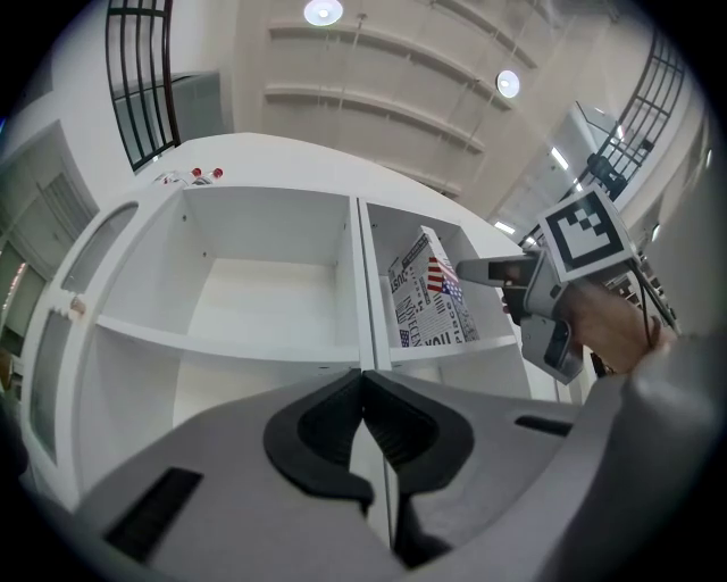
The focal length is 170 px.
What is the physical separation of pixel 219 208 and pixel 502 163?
6.03m

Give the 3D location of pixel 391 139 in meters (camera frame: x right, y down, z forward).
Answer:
(0.714, -3.543, 3.293)

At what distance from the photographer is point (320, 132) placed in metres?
3.00

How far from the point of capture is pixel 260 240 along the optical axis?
0.41m

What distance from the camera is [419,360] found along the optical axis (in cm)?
21.0

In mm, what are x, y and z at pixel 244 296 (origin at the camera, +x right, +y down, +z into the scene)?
(-313, 21, 410)

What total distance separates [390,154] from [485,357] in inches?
189.73

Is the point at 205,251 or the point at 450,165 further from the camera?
the point at 450,165

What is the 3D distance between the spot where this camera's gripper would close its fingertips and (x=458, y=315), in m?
0.20

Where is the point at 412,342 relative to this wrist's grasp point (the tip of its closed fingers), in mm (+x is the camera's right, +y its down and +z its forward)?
(99, 59, 229)

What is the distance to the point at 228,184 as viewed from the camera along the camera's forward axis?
27.8cm

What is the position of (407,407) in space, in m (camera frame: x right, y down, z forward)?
(0.021, 0.054, 0.067)

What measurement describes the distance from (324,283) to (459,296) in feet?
1.16

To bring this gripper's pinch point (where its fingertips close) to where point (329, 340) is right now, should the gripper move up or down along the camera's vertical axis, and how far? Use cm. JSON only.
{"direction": "down", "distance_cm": 7.7}

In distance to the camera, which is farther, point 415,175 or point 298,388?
point 415,175

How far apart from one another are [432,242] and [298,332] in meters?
0.37

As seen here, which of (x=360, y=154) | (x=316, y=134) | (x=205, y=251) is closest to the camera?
(x=205, y=251)

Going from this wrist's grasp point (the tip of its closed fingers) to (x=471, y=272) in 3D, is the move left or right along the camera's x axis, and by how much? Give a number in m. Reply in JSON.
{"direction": "right", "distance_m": 0.131}

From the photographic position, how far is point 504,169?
10.705 feet

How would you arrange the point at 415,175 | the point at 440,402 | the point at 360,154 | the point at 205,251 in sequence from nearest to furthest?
the point at 440,402 < the point at 205,251 < the point at 360,154 < the point at 415,175

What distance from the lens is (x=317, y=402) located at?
6.6cm

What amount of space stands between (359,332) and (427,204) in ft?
3.67

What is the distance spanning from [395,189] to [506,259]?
3.527 ft

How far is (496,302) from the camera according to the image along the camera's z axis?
0.951 feet

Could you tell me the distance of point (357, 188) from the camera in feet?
2.95

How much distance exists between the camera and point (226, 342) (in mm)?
144

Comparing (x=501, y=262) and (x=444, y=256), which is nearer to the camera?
(x=501, y=262)
